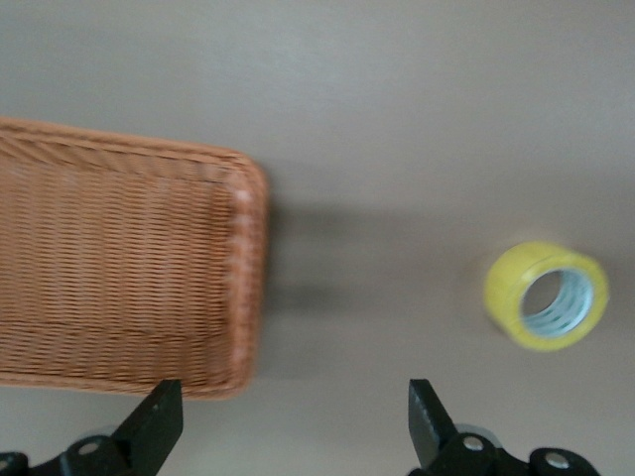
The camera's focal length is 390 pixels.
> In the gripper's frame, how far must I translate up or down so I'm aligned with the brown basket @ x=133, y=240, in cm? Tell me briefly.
Move 4.5 cm up.
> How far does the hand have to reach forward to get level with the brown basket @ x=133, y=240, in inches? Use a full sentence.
Only counting the approach direction, the brown basket @ x=133, y=240 is forward of the fingertip plane by 8.9 in.
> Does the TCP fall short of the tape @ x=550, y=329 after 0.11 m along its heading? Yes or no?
yes
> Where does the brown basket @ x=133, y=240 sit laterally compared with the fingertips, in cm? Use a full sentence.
Centering the tool tip on the brown basket @ x=133, y=240 calls for a sideways translation of 17.8 cm to the left.
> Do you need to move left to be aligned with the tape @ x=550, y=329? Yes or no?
no
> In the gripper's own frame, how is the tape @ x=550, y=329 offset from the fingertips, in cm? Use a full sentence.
Go 26.2 cm to the right, 5.6 cm down and 25.1 cm forward.
